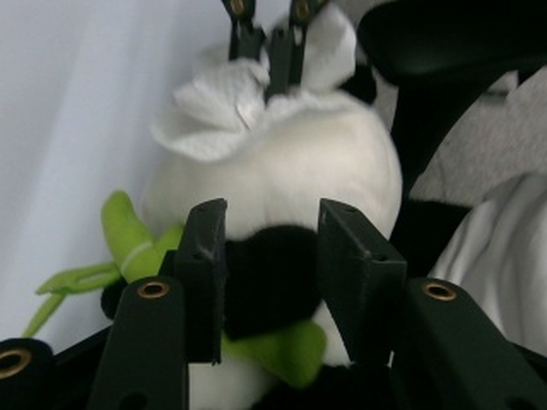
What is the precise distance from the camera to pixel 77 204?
25.1 cm

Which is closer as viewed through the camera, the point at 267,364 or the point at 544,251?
the point at 267,364

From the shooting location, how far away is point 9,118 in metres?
0.272

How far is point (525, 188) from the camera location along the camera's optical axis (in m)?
0.386

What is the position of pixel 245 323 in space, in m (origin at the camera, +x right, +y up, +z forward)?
(-0.010, -0.042, 0.131)

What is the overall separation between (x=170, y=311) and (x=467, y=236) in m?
0.356

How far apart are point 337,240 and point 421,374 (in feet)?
0.116

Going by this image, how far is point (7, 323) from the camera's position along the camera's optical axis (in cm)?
21.3

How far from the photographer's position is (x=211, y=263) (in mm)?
74

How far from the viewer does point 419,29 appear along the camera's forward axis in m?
0.330

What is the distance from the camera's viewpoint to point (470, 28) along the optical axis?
0.338m

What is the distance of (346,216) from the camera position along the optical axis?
3.74 inches

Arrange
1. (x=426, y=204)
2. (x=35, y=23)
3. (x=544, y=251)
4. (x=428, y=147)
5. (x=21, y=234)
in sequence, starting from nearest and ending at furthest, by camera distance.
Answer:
1. (x=21, y=234)
2. (x=544, y=251)
3. (x=35, y=23)
4. (x=426, y=204)
5. (x=428, y=147)

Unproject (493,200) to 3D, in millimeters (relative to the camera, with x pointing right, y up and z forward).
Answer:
(223, 4, 400)

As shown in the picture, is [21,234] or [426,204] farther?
[426,204]

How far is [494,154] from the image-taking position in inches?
48.65

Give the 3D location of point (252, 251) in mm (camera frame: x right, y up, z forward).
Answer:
(-8, -18, 139)

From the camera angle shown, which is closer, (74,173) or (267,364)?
(267,364)

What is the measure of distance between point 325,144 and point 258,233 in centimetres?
4.5

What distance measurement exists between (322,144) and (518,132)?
139.4 cm

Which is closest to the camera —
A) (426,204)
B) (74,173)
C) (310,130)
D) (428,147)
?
(310,130)

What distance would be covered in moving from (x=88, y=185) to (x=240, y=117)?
0.165 m

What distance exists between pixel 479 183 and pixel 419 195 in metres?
0.199
